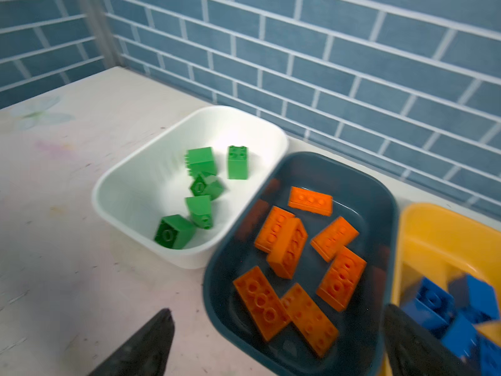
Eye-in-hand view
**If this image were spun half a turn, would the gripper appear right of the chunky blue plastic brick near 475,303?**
yes

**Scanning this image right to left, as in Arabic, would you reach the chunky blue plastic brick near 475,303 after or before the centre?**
before

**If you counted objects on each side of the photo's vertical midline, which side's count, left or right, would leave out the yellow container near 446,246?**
left

